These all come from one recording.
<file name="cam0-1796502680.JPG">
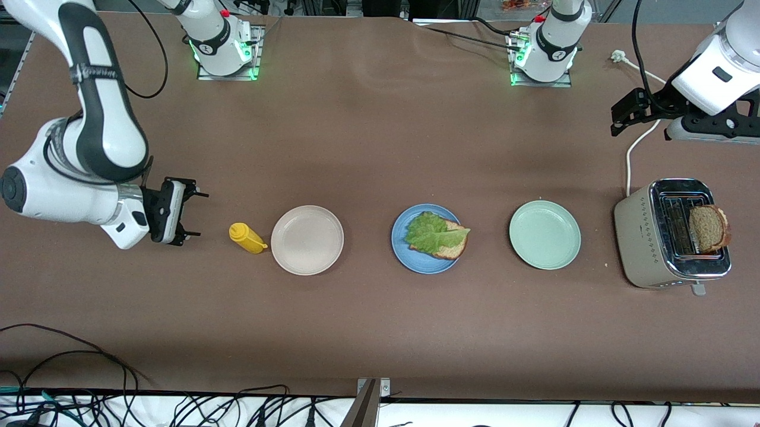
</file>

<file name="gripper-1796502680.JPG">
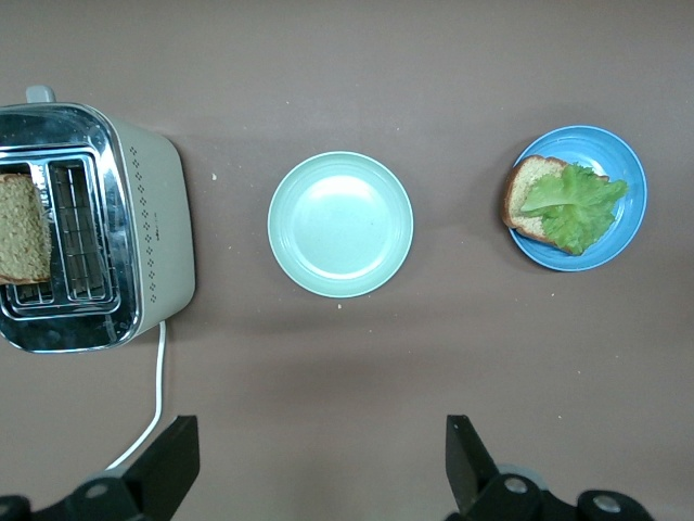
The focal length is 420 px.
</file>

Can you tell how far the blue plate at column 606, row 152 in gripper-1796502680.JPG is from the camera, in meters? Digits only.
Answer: 0.574
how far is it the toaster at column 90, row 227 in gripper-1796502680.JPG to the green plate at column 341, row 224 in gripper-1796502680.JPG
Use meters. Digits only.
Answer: 0.299
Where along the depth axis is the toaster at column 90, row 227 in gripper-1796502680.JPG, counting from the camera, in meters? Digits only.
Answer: 0.432
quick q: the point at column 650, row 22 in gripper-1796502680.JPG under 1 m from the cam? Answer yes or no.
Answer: Yes
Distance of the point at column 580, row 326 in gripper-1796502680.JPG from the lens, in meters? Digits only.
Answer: 0.618
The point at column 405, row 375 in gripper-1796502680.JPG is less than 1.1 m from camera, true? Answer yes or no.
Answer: Yes
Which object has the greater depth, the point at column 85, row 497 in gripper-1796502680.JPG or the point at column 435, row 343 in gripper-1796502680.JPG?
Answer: point at column 435, row 343 in gripper-1796502680.JPG
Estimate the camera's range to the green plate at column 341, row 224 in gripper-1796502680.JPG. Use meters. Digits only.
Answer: 0.586
